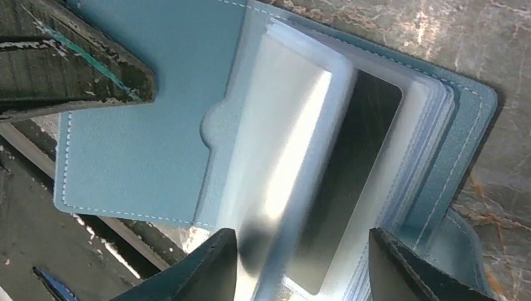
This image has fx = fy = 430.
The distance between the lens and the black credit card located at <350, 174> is 0.141 m.
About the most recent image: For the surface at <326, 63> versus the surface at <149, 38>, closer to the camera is the surface at <326, 63>.
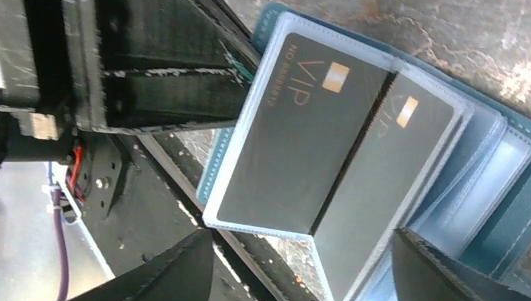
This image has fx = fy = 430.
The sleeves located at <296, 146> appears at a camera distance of 0.178 m.
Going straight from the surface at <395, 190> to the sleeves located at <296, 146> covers 0.045 m.
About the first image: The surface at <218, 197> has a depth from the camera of 0.185 m.
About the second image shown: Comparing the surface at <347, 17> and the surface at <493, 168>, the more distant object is the surface at <347, 17>.
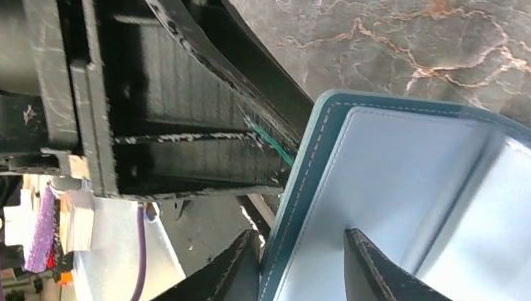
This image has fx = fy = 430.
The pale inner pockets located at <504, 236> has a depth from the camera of 0.140 m.
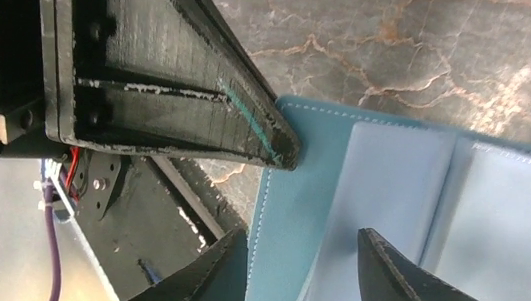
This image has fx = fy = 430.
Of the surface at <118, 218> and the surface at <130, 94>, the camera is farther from the surface at <118, 218>.
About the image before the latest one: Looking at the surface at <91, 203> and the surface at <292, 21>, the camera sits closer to the surface at <292, 21>.
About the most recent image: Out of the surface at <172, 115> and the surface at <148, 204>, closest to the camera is the surface at <172, 115>.
